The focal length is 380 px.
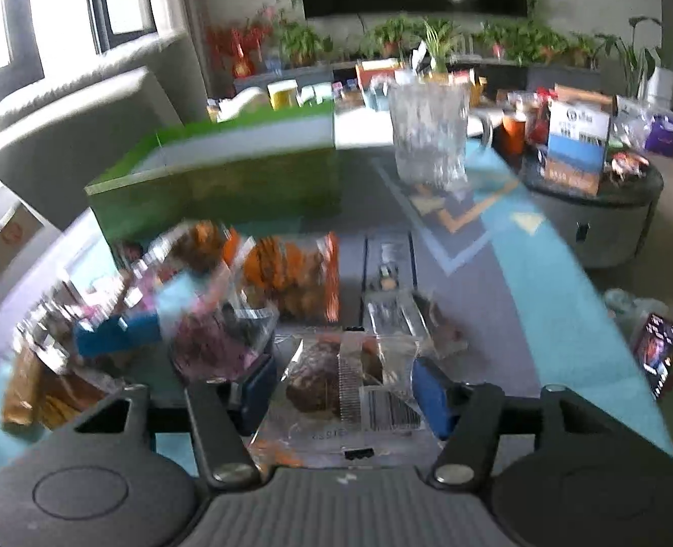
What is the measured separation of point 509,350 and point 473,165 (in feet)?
0.888

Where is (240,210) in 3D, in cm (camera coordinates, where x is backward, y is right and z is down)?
(-34.6, -9.0, -6.0)

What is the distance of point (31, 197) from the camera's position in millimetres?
726

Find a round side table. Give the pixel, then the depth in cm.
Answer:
(593, 210), 68.8 cm

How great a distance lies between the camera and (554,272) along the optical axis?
24.1 cm

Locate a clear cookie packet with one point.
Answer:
[340,387]

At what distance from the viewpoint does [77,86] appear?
1.888 ft

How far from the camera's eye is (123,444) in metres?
0.058

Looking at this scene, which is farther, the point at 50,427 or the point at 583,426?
the point at 50,427

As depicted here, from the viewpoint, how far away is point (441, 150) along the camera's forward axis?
1.126 feet

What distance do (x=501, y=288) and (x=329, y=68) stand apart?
2.315 metres

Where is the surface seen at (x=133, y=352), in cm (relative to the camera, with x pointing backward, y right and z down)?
(-21.7, -13.3, 5.1)

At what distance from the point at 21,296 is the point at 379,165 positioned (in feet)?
1.462

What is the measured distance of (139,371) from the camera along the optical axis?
20.9 cm

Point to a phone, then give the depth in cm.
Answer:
[657,352], 41.1 cm

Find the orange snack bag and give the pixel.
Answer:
(289, 282)

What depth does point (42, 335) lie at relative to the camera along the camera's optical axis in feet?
0.668

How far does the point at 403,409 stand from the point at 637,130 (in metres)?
2.626

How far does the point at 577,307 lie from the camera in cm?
21.0

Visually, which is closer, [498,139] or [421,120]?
[421,120]

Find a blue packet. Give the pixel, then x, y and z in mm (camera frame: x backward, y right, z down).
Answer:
(117, 332), at (-188, -125, 34)

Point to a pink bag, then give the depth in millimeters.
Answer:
(213, 348), 196 millimeters

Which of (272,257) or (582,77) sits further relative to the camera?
(582,77)
